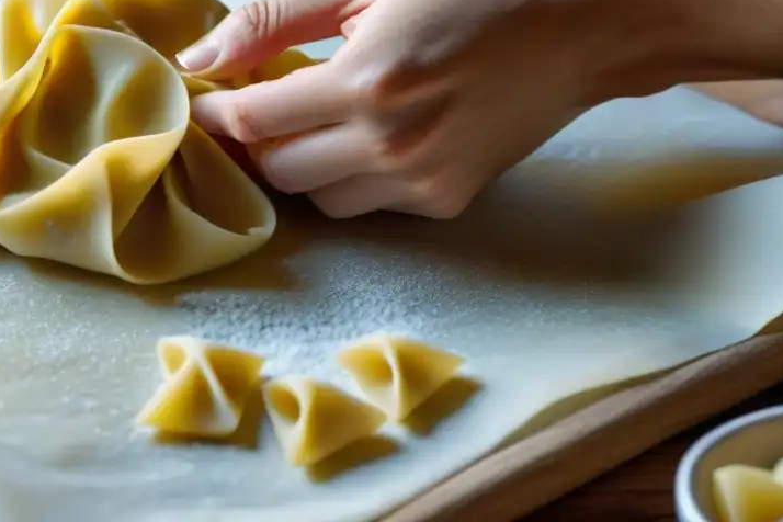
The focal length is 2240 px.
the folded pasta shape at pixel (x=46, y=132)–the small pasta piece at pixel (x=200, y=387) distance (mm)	138
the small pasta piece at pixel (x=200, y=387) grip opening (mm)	36
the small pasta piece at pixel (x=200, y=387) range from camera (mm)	725
